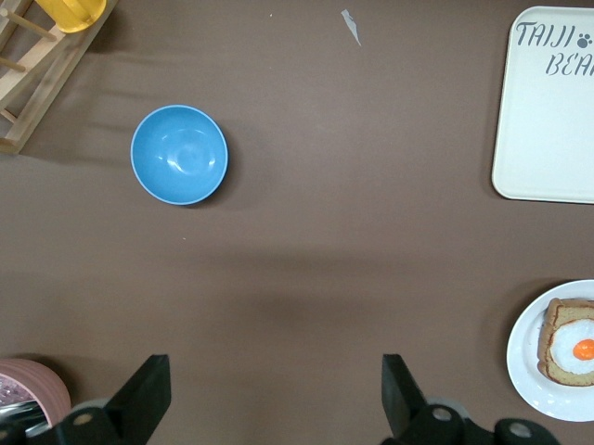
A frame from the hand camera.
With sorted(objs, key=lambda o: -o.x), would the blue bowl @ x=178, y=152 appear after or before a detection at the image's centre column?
after

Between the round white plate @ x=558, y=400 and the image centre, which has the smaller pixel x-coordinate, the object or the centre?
the centre

